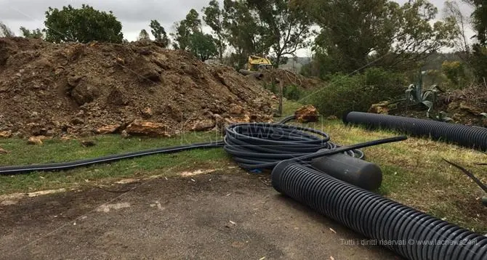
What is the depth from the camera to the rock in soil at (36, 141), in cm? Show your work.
Edge pixels: (27, 141), (42, 141)
Real span parallel to the image plane ~ 24.2 cm
Span in pixels = 42 - 27 = 15 px
Focal length ~ 360 px
Distance = focal length * real span / span in pixels = 360 * 24.2 / 15 = 580.8 cm
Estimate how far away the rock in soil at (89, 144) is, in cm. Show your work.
Edge pixels: (81, 143), (96, 143)
Real span parallel to the image plane ~ 23.1 cm
Span in pixels = 96 - 81 = 15 px
Distance = focal length * real span / span in pixels = 360 * 23.1 / 15 = 554.4 cm
